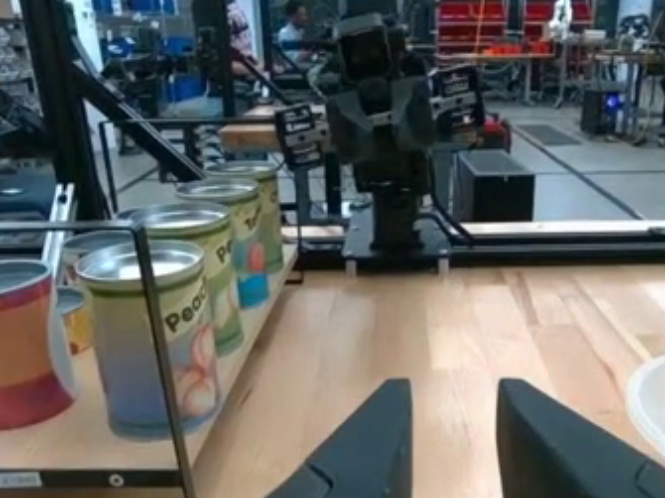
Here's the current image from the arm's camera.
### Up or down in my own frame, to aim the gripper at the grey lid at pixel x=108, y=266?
The gripper should go down.

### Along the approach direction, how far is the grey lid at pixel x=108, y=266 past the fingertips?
23.8 cm ahead.

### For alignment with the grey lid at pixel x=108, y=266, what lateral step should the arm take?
That's 17.1 cm to the left.

